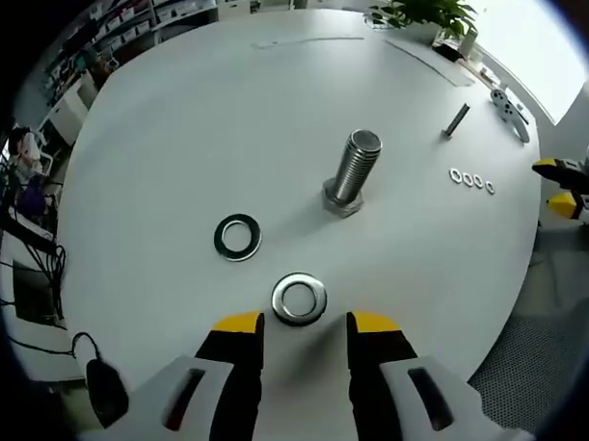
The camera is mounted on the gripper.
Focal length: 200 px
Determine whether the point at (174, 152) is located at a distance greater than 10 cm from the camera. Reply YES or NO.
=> YES
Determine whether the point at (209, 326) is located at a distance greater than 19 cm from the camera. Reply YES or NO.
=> NO
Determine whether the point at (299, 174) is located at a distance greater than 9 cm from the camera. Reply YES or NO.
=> YES
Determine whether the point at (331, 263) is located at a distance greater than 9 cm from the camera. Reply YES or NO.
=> YES
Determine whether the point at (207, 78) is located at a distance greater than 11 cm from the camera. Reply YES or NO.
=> YES
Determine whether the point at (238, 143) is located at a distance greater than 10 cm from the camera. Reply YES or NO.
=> YES
